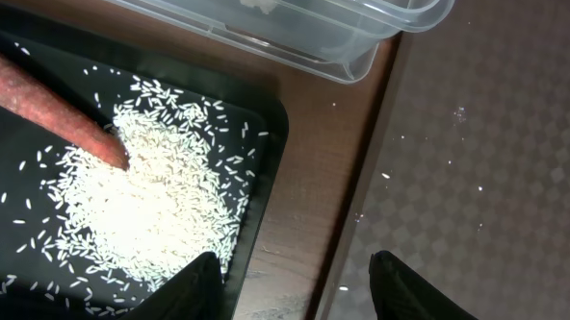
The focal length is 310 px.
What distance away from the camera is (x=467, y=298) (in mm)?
252

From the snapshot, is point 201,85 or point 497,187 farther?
point 497,187

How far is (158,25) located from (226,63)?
0.054m

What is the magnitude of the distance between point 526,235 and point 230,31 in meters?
0.292

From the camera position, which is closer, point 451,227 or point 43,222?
point 43,222

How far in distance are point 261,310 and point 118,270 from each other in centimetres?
10.5

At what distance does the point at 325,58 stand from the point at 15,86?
0.654 feet

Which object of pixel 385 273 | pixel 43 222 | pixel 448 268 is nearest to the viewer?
pixel 385 273

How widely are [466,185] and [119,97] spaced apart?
274 mm

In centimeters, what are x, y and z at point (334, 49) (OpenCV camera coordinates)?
(3.5, -7.7, 21.6)

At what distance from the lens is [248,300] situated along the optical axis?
0.234m

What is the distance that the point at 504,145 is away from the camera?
256 mm

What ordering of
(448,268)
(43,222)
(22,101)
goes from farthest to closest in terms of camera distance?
(448,268)
(43,222)
(22,101)

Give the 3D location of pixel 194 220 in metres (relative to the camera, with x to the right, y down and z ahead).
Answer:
(-0.064, 0.043, 0.223)

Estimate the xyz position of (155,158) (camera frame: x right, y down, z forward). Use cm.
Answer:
(-9.0, -0.1, 21.9)

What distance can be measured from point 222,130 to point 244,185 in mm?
43

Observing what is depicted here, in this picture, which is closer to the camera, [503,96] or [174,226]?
[174,226]

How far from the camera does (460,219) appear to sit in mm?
251

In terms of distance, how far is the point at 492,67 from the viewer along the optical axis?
0.255 metres

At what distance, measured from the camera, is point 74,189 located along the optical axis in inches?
8.44

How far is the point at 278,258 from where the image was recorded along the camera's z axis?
0.236 metres

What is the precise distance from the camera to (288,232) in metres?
0.236

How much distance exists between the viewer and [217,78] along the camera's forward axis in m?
0.207
